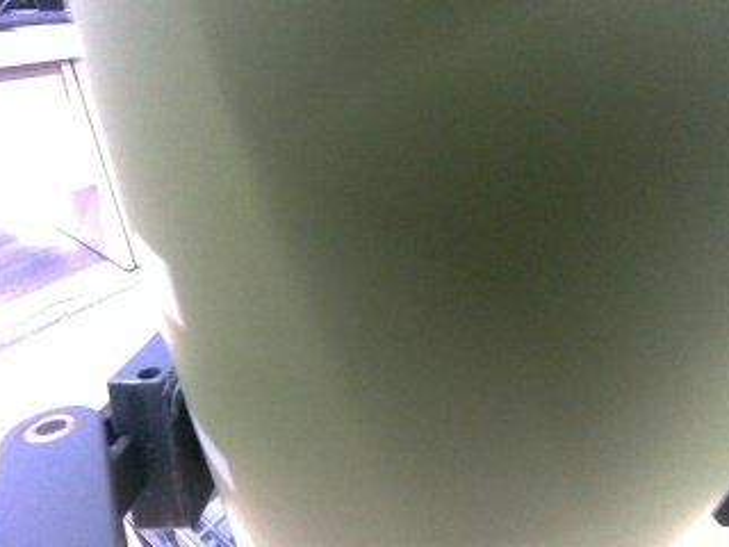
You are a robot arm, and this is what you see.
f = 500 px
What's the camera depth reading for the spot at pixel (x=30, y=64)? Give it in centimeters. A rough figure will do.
132 centimetres
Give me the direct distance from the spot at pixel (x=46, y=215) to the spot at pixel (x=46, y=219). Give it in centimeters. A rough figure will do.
5 centimetres
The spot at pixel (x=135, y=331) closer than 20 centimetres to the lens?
no
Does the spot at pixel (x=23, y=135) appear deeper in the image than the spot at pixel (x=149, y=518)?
yes
